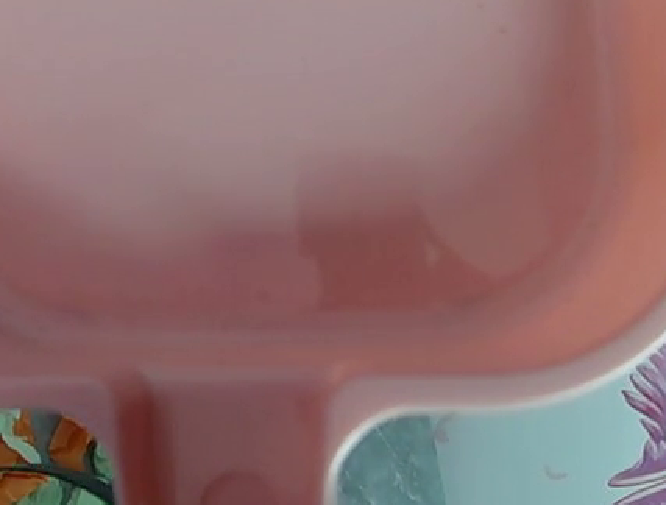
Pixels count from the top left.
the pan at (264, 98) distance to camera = 10 centimeters
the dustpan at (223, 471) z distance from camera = 6 centimeters
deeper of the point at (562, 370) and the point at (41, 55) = the point at (41, 55)
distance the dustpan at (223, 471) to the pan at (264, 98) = 6 centimeters
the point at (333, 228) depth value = 10 centimeters
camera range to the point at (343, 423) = 6 centimeters
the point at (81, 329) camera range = 10 centimeters
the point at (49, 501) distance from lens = 44 centimeters
